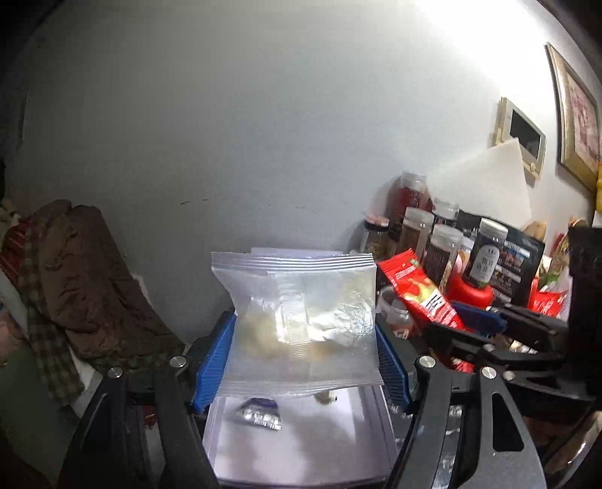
The camera's distance to the spot at (276, 250) is greater than its distance to the open white box at (301, 451) by 13.4 in.
From the lens, the spot at (214, 158) is about 19.6 in away.
The distance from the camera to the spot at (333, 451) is 8.7 in.
The open white box at (301, 451) and the small foil packet at (260, 416) are 3.0 in apart.
Of the spot at (256, 128) and the small foil packet at (260, 416), the one in front from the camera's view is the small foil packet at (260, 416).
